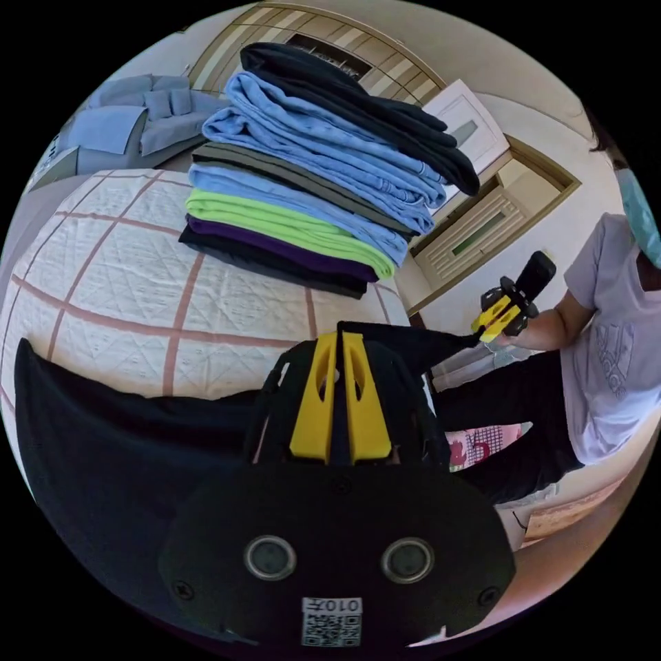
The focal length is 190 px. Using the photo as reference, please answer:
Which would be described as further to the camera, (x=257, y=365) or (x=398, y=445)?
(x=257, y=365)

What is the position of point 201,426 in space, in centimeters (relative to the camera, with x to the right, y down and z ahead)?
(-14.3, 9.6, 16.5)

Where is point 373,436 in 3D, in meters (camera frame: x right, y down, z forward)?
(0.015, 0.037, 0.067)

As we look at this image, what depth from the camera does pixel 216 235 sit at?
25.4 cm

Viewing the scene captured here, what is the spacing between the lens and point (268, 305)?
30.4 centimetres

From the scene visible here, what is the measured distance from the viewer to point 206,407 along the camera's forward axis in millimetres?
177

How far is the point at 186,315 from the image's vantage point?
0.216 meters

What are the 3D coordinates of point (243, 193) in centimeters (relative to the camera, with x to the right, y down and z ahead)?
(-12.4, -19.6, 20.2)

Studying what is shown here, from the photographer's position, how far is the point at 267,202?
0.223 m

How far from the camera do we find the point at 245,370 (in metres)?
0.236

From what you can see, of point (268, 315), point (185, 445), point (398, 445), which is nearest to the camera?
point (398, 445)

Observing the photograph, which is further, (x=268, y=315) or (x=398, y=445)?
(x=268, y=315)

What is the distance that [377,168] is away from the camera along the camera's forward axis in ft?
0.683

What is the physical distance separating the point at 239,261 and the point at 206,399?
22.6 centimetres

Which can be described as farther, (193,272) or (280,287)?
(280,287)

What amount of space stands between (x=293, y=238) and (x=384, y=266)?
7.40 inches

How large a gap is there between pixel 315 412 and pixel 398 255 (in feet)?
1.237

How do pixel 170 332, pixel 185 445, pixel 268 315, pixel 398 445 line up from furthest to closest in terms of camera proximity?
pixel 268 315, pixel 170 332, pixel 185 445, pixel 398 445

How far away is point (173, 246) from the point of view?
23.6cm

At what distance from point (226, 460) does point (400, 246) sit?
42.8 cm

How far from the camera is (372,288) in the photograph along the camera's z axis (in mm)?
506

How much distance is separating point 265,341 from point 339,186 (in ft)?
0.799

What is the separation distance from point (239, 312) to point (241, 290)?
0.043m
